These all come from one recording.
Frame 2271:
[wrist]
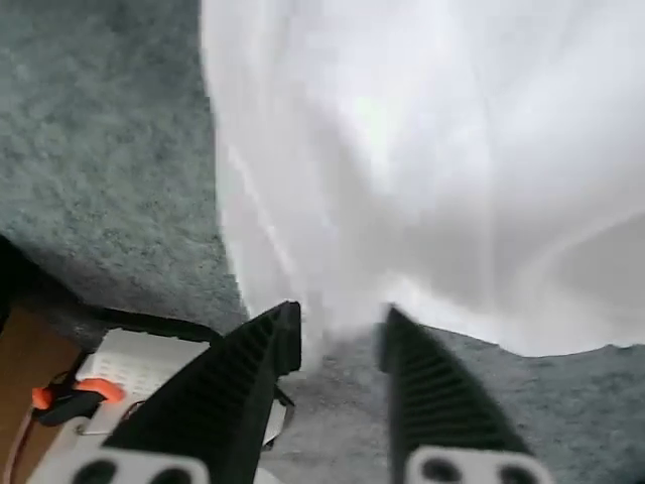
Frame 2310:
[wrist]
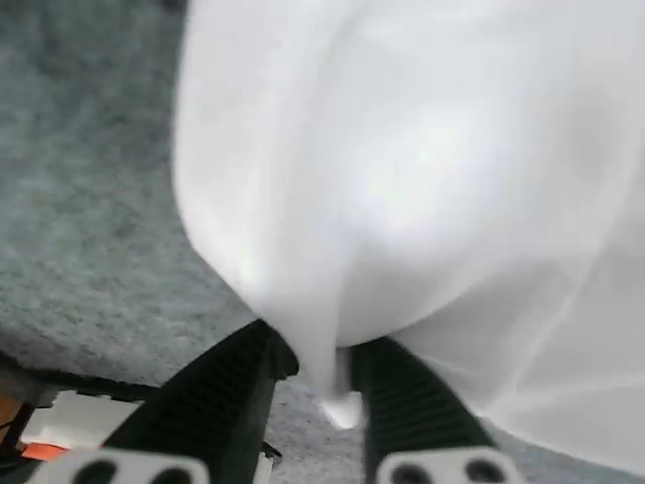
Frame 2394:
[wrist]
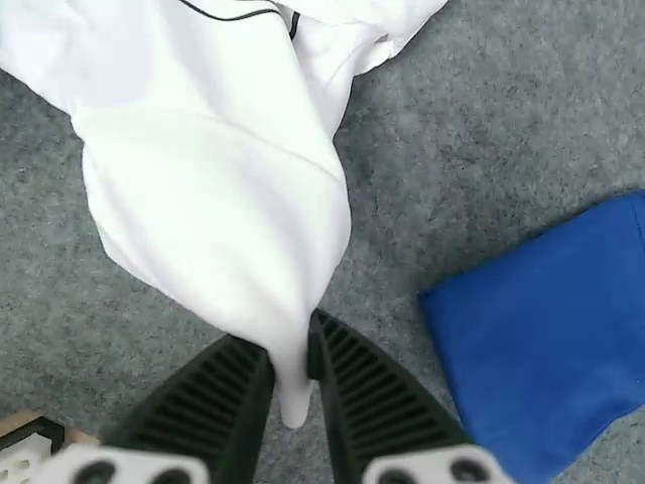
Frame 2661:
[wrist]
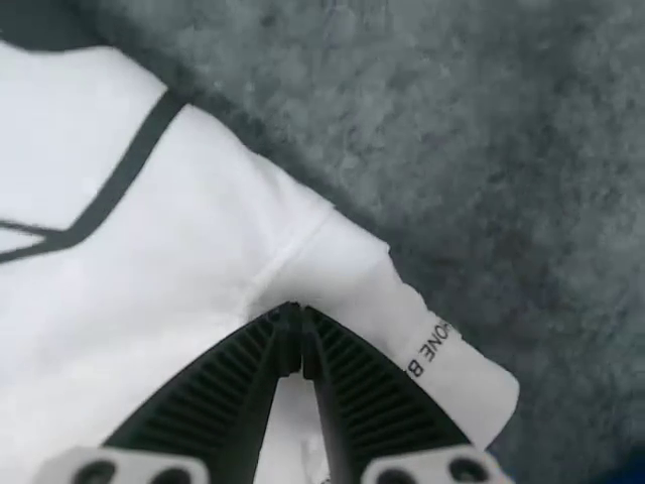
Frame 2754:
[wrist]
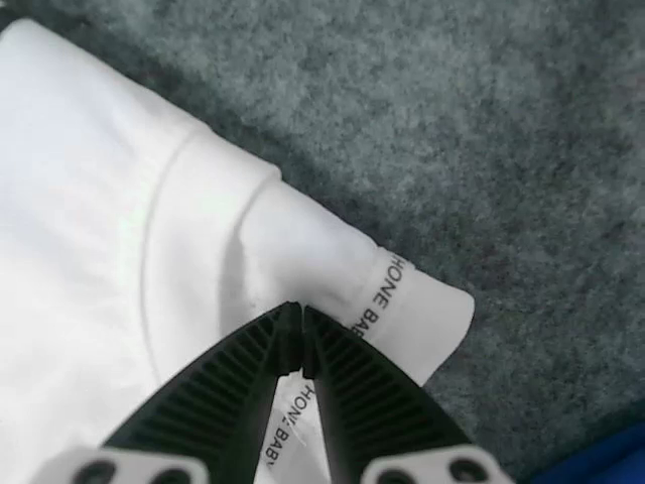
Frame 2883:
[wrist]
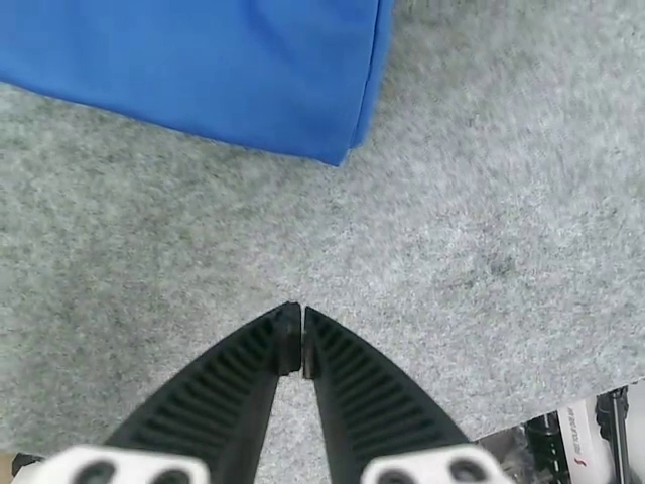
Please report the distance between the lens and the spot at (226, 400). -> 9.3 centimetres
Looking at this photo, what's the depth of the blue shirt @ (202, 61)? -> 17.3 centimetres
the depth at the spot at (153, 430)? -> 8.3 centimetres
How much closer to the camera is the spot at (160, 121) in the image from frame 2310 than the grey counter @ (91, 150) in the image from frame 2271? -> 7.7 centimetres
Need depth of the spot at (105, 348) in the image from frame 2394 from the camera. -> 23.6 centimetres
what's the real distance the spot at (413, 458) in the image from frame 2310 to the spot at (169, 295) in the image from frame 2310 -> 6.8 centimetres
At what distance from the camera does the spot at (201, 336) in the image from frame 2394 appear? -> 24.7 centimetres
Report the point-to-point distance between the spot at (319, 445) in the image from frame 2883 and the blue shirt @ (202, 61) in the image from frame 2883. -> 20.4 centimetres
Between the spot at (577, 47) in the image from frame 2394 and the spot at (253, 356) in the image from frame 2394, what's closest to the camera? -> the spot at (253, 356) in the image from frame 2394
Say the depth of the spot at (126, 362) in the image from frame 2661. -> 11.6 centimetres
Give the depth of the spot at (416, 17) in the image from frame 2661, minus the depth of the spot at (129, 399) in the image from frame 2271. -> -11.7 centimetres
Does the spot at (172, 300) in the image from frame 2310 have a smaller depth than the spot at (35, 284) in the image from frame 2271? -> yes
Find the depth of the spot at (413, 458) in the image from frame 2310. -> 7.5 centimetres
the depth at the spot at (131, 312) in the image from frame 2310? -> 12.3 centimetres
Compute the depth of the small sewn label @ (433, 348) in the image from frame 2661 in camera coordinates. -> 12.3 centimetres
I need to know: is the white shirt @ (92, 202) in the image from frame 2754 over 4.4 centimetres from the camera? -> yes
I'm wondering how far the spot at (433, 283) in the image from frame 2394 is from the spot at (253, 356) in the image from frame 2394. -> 18.6 centimetres
